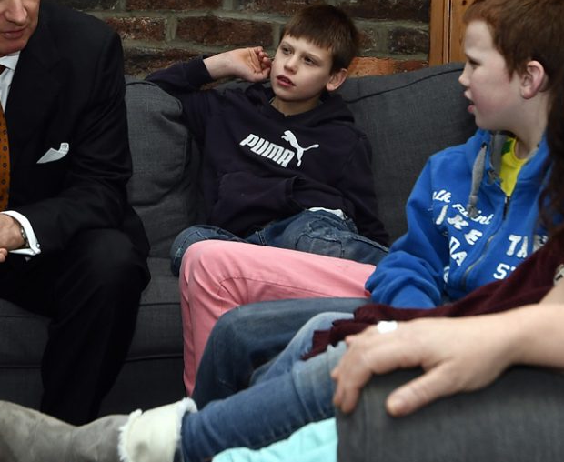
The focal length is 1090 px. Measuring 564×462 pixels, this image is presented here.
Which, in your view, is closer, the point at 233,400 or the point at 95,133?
the point at 233,400

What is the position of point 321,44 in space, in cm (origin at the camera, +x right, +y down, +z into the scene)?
(9, -44, 254)

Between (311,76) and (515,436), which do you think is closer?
(515,436)

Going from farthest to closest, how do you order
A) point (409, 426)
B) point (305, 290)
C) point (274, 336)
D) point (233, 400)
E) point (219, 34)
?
point (219, 34) → point (305, 290) → point (274, 336) → point (233, 400) → point (409, 426)

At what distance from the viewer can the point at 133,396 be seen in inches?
85.1

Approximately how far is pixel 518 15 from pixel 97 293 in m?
0.90

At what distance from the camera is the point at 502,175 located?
1.93 metres

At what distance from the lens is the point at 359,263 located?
215 centimetres

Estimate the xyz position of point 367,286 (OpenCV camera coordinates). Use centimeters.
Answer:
(15, 9, 187)

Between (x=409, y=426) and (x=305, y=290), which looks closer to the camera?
(x=409, y=426)

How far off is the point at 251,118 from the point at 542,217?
4.10ft

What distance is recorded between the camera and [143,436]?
138cm

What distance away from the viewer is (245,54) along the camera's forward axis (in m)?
2.70

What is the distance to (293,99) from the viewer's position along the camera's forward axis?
101 inches

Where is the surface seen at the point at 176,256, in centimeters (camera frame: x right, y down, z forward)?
(-23, 5, 232)

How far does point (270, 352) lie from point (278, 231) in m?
0.75

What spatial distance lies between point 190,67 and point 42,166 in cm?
64

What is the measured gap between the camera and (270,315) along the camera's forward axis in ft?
5.49

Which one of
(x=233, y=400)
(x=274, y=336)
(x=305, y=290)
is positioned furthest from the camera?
(x=305, y=290)

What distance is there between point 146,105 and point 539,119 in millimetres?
1089

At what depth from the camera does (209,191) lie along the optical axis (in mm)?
2544

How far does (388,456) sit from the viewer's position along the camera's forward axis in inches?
36.9

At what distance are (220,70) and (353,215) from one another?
0.55 meters
